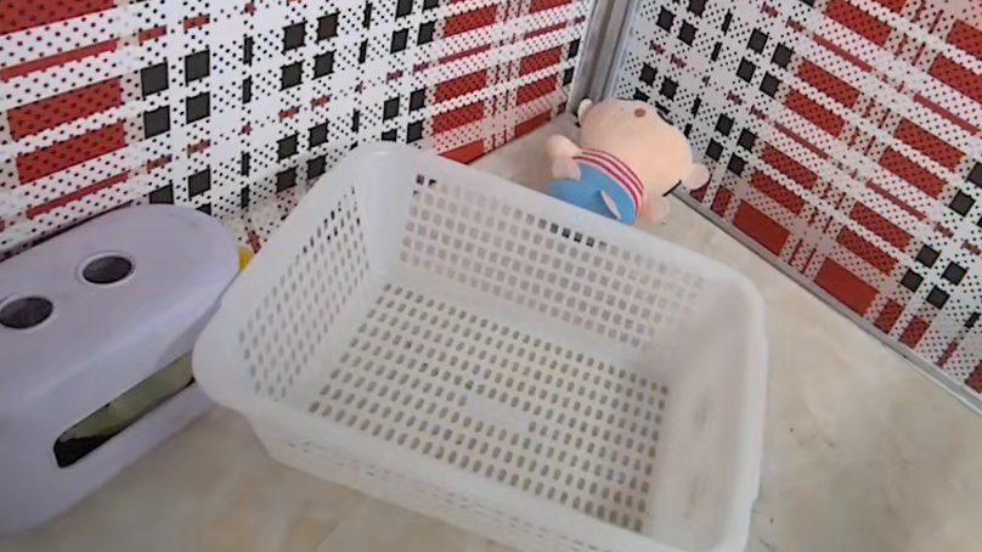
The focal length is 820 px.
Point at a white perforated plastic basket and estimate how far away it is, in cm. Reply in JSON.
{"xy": [469, 348], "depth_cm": 67.2}
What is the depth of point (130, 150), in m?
0.56
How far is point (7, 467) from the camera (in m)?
0.44
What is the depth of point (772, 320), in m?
0.81
